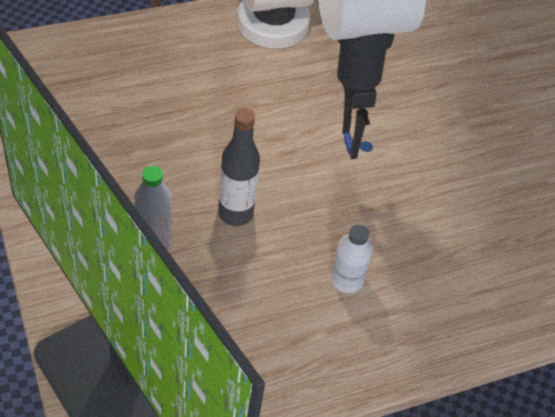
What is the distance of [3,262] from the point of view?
2437mm

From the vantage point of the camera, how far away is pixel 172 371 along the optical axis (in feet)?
3.554

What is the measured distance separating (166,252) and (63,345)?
51.6cm

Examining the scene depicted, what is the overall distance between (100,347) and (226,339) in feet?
1.823

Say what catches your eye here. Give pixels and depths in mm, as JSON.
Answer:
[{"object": "bottle", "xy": [352, 260], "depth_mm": 1436}]

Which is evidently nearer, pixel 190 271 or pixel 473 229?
pixel 190 271

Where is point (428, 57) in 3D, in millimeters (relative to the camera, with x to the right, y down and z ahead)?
(297, -296, 1867)

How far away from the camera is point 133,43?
1813mm

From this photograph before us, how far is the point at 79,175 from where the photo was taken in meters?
1.072

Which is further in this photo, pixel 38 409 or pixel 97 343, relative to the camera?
pixel 38 409

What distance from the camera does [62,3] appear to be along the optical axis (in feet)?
10.082

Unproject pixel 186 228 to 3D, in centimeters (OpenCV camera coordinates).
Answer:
(-15.0, 3.2, 155.4)

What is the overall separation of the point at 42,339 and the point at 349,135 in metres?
0.569

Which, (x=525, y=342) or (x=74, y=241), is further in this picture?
(x=525, y=342)

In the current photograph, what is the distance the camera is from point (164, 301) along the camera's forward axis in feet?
3.261

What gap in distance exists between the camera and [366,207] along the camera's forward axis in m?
1.617

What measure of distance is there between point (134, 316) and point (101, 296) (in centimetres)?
11.9

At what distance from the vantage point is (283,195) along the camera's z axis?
1615 millimetres
